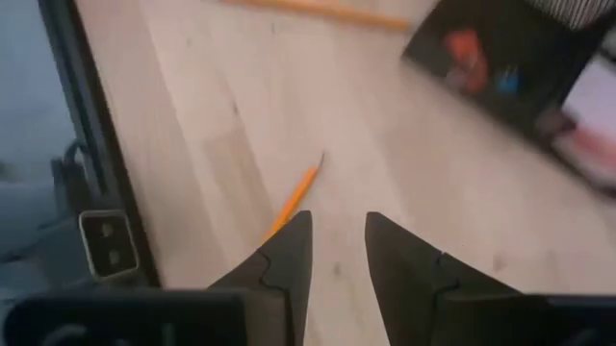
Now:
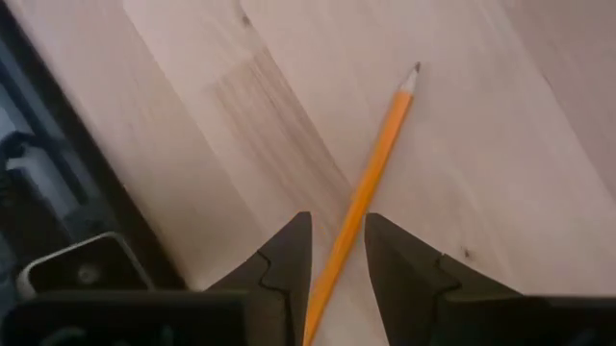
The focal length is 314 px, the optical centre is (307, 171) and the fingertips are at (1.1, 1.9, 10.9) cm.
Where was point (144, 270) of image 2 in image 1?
[136, 248]
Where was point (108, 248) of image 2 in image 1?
[117, 220]
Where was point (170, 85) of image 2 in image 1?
[182, 134]
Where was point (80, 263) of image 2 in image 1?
[102, 223]
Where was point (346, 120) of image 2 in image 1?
[280, 176]
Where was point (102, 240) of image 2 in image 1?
[114, 216]
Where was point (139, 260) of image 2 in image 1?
[133, 240]
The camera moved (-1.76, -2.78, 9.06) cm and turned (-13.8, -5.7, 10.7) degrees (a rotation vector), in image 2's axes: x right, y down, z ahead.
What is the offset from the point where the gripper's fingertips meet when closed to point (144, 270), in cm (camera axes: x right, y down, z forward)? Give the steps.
Match in image 1: (136, 248)
Lens distortion: small
Without the rotation = (136, 248) rotated by (13.8, 5.7, -10.7) degrees = (189, 195)
Shift in y = 195 − 270 = -75 px
Pixels from centre = 195 − 171 = 24 px
Depth = (focal length × move down − pixels from centre × move ahead) / shift = (314 × (-2.78) − 24 × 9.06) / (-75) = (-872.92 − 217.44) / (-75) = -1090.36 / (-75) = 14.5 cm
Right of the camera = (x − centre x) × depth / focal length = (144 − 307) × 14.5 / 314 = -7.5 cm
Down from the camera = (y − centre y) × depth / focal length = (270 − 171) × 14.5 / 314 = 4.6 cm
From the fingertips = (right, down, depth) − fingertips = (-7.5, 4.6, 14.5) − (1.1, 1.9, 10.9) = (-8.6, 2.7, 3.6) cm
Would closing now pinch that exact spot? no
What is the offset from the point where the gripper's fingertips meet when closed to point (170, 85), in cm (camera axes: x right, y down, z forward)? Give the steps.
Match in image 1: (182, 134)
Lens distortion: small
Without the rotation = (182, 134) rotated by (13.8, 5.7, -10.7) degrees = (200, 79)
Shift in x = 200 − 170 = 30 px
Pixels from centre = 200 − 307 = -107 px
Depth = (focal length × move right − pixels from centre × move ahead) / shift = (314 × (-1.76) − (-107) × 9.06) / 30 = (-552.64 − (-969.42)) / 30 = 416.78 / 30 = 13.9 cm
Right of the camera = (x − centre x) × depth / focal length = (170 − 307) × 13.9 / 314 = -6.1 cm
Down from the camera = (y − centre y) × depth / focal length = (85 − 171) × 13.9 / 314 = -3.8 cm
From the fingertips = (right, down, depth) − fingertips = (-6.1, -3.8, 13.9) − (1.1, 1.9, 10.9) = (-7.2, -5.7, 3.0) cm
Would closing now pinch that exact spot? no
